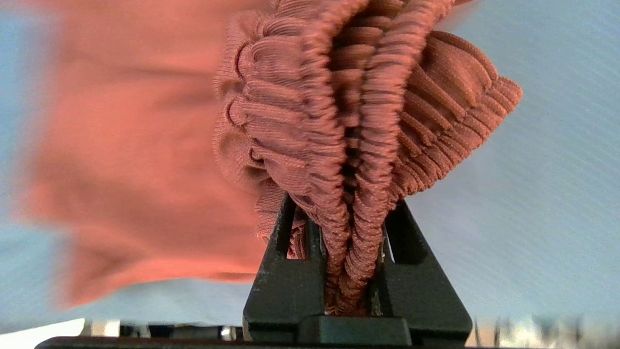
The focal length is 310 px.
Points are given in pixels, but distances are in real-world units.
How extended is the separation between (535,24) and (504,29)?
0.068 ft

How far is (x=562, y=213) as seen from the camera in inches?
9.28

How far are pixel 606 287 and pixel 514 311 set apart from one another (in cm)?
7.1

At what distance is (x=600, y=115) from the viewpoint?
0.221 meters

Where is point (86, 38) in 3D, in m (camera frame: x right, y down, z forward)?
(-0.159, -0.098, 0.219)

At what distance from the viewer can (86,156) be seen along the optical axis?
23.4 centimetres

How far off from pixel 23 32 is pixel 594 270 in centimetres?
47.4

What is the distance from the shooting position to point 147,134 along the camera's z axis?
22.5 centimetres

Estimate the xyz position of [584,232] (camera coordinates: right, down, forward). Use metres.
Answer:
(0.215, 0.045, 0.237)

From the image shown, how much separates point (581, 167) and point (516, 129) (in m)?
0.058

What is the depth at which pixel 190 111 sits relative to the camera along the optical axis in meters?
0.220

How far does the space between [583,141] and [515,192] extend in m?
0.059

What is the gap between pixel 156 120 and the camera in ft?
0.731

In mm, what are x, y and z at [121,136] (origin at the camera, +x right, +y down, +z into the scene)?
(-140, -28, 228)

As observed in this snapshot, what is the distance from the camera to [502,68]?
21.9 centimetres

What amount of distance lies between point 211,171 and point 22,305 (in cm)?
24.1

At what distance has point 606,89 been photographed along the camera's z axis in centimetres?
21.7

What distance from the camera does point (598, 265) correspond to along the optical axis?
0.240m
